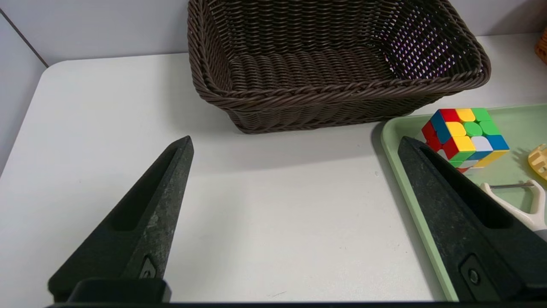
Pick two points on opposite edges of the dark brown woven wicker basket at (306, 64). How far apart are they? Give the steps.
True size ≈ 29.3 cm
Opposite edges: (191, 66), (489, 66)
Apparent size = 489 - 191 = 298 px
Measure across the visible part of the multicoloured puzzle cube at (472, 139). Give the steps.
True size ≈ 7.7 cm
Opposite edges: (436, 112), (497, 158)
Apparent size = sqrt((497 - 436)^2 + (158 - 112)^2) = 76 px
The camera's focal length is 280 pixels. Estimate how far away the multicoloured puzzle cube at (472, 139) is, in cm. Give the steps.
Depth = focal length * true size / apparent size = 280 * 7.7 / 76 = 28.4 cm
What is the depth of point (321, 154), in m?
0.33
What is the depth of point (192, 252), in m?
0.27
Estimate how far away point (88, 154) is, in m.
0.32
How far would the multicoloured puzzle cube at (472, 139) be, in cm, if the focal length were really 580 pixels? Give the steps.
Depth = focal length * true size / apparent size = 580 * 7.7 / 76 = 58.8 cm
